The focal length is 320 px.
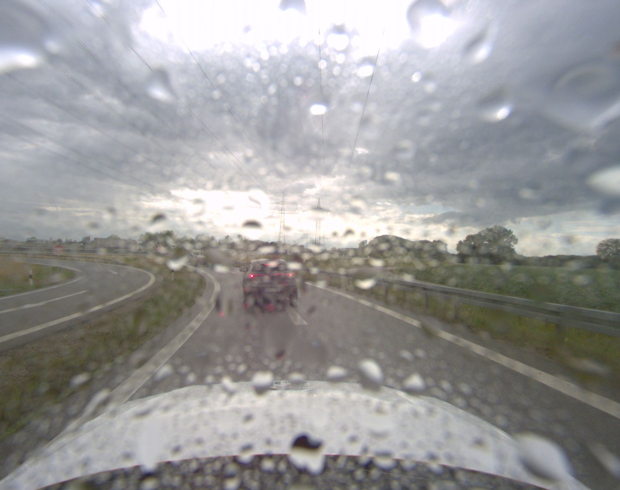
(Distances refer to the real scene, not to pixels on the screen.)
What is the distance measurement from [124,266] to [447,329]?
42283mm

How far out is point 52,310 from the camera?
878 centimetres

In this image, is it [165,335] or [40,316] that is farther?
[40,316]

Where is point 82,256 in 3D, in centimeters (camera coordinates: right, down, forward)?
(-2165, 109, 2842)

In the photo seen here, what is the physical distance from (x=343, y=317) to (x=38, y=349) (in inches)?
246

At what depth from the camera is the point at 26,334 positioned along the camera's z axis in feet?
18.7

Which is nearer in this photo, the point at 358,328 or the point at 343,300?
the point at 358,328

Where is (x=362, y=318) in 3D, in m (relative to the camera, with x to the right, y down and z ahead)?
(1.25, 1.79, 8.02)

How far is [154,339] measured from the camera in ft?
20.5

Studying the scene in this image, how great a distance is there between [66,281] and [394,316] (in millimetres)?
22801

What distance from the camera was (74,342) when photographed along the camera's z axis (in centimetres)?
550

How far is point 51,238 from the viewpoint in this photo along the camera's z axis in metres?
24.1

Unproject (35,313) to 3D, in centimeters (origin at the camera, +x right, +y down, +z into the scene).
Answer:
(-753, 187, 802)

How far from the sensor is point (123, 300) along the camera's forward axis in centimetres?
1086

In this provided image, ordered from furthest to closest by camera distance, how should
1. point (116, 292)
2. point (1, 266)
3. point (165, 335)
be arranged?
point (1, 266), point (116, 292), point (165, 335)

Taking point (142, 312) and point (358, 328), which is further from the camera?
point (142, 312)

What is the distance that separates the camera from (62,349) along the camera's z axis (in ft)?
16.5

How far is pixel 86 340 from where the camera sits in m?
5.61

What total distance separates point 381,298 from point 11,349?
34.1 feet

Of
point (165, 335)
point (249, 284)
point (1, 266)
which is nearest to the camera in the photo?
point (165, 335)

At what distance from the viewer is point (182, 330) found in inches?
268

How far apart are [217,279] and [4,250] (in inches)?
3160

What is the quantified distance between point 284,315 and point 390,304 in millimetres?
3297
